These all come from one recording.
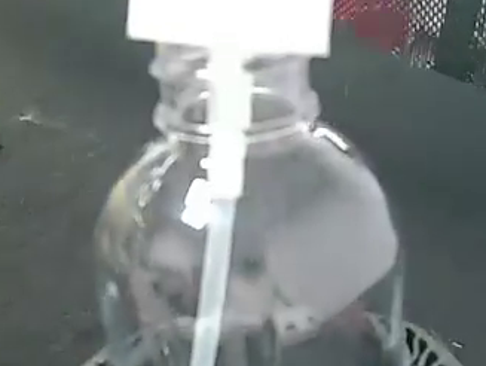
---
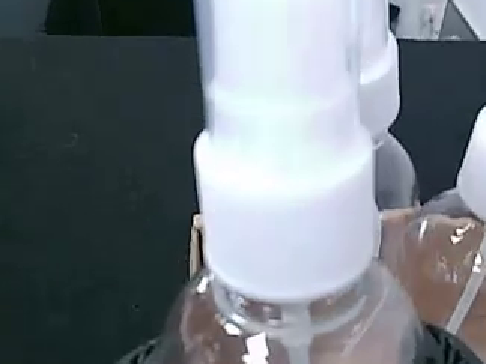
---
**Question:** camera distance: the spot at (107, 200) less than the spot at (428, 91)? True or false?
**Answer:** True.

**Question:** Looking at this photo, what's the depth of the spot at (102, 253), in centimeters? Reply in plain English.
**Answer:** Relative to the camera, the spot at (102, 253) sits at a depth of 26.4 centimeters.

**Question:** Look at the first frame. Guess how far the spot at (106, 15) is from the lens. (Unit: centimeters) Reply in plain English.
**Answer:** The picture puts the spot at (106, 15) at a depth of 40.4 centimeters.

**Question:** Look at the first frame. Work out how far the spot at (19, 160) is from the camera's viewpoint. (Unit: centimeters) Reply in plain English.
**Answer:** From the lens, the spot at (19, 160) is about 29.0 centimeters away.

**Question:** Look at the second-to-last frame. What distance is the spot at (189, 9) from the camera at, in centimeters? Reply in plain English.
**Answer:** From where the picture was taken, the spot at (189, 9) is about 10.1 centimeters away.

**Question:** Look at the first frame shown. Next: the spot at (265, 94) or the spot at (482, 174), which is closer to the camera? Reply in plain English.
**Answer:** Between the spot at (265, 94) and the spot at (482, 174), the one more in the foreground is the spot at (265, 94).

